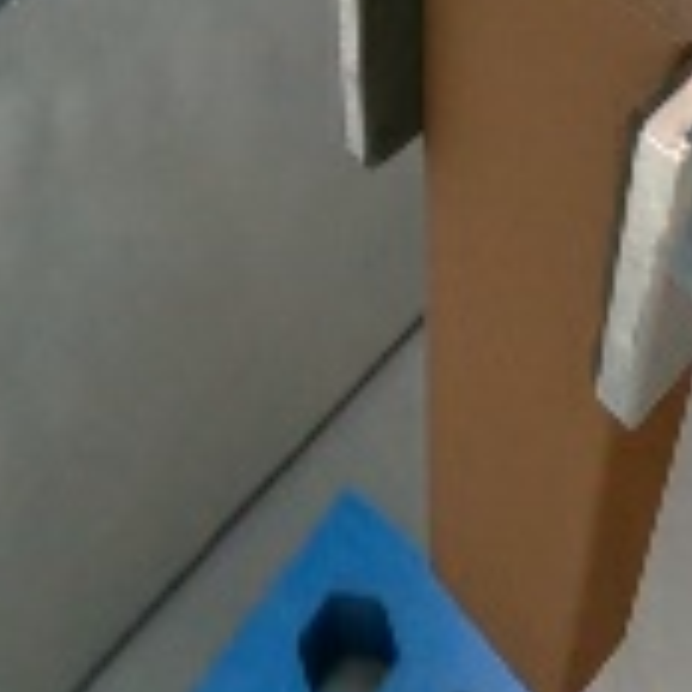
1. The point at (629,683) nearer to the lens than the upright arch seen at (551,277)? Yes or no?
no
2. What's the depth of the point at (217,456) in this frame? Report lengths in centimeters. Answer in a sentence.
The depth of the point at (217,456) is 47.9 cm.
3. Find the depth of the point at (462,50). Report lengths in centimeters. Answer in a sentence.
From the lens, the point at (462,50) is about 14.4 cm away.
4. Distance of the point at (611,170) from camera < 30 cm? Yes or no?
yes
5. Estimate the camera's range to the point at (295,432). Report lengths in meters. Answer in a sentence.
Along the camera's viewing axis, the point at (295,432) is 0.497 m out.
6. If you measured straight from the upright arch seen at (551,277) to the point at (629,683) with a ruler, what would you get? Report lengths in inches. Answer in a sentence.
As the crow flies, the upright arch seen at (551,277) to the point at (629,683) is 12.5 in.
